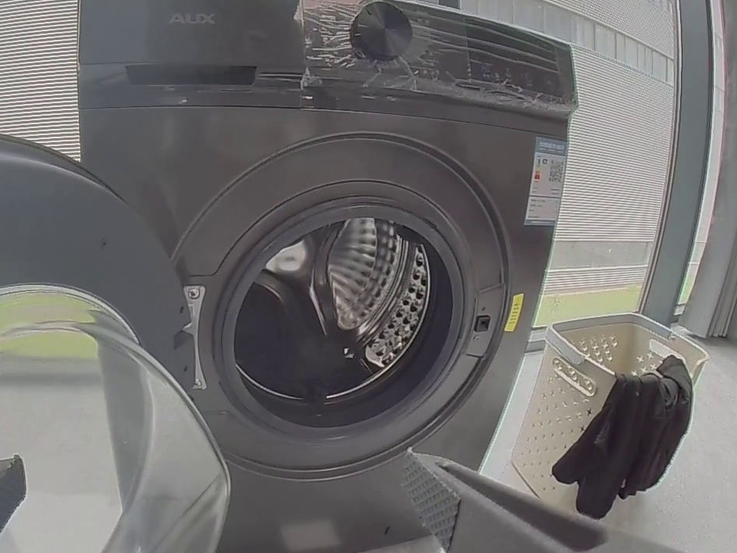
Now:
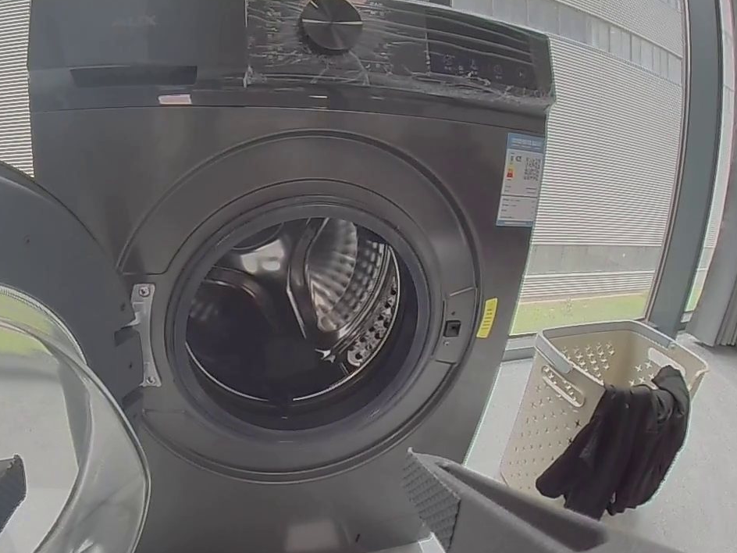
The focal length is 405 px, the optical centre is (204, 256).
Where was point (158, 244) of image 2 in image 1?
[210, 245]
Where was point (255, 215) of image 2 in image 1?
[307, 216]
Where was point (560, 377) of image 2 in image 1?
[571, 368]
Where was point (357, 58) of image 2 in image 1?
[406, 64]
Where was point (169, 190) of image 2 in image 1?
[223, 191]
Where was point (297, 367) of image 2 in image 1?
[329, 365]
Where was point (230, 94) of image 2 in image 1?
[286, 95]
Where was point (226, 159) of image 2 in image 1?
[280, 160]
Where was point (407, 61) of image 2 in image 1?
[450, 68]
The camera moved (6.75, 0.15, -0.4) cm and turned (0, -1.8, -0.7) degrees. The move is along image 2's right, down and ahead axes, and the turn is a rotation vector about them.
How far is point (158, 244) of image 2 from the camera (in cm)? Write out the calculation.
Same point in image 1: (210, 245)
Lens distortion: small
Corrected for the turn = (210, 245) rotated by (0, 1.8, 0.7) degrees = (223, 245)
Parallax in x = 223 - 158 = 65 px
Pixels from centre = 223 - 204 = 19 px
Depth = (focal length * move right - pixels from centre * move ahead) / parallax = (405 * 6.75 - 19 * (-0.4)) / 65 = (2733.75 - (-7.6)) / 65 = 2741.35 / 65 = 42.2 cm
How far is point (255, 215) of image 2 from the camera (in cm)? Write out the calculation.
Same point in image 1: (307, 216)
Lens distortion: small
Corrected for the turn = (307, 216) rotated by (0, 1.8, 0.7) degrees = (321, 217)
Parallax in x = 321 - 255 = 66 px
Pixels from centre = 321 - 204 = 117 px
Depth = (focal length * move right - pixels from centre * move ahead) / parallax = (405 * 6.75 - 117 * (-0.4)) / 66 = (2733.75 - (-46.8)) / 66 = 2780.55 / 66 = 42.1 cm
